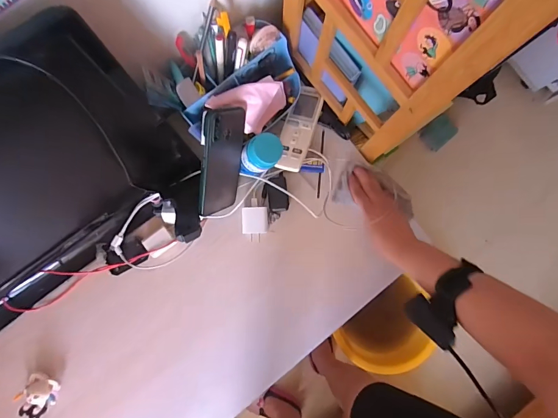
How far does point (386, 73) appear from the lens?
41.0cm

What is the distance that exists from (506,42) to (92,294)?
621mm

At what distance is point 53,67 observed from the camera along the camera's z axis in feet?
1.126

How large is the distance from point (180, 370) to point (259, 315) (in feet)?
0.499

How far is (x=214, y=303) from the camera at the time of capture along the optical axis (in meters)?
0.601

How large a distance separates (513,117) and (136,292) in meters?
1.603

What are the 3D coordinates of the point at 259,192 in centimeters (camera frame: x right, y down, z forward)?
(-3.2, -2.8, 61.2)

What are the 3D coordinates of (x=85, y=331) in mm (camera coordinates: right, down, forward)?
(-303, 192, 592)

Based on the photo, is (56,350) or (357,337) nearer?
(56,350)

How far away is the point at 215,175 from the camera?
0.547 meters

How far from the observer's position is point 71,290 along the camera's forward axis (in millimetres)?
595

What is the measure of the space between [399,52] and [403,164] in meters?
1.174

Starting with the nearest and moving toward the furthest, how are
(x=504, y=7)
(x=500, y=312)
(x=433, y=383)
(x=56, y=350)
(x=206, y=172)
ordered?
(x=504, y=7)
(x=500, y=312)
(x=206, y=172)
(x=56, y=350)
(x=433, y=383)

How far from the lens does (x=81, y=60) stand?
35.2 cm

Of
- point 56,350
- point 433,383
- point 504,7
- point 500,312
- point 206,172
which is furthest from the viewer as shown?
point 433,383

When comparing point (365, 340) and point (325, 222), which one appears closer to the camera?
point (325, 222)

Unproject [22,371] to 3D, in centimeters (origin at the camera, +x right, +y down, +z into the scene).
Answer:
(-39.1, 24.9, 58.0)

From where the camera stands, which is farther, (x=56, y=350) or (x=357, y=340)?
(x=357, y=340)

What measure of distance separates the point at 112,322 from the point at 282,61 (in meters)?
0.498

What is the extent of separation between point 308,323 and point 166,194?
313mm

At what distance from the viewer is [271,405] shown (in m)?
1.182

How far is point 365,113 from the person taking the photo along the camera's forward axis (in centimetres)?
52.7

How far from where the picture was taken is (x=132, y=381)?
58.8 centimetres
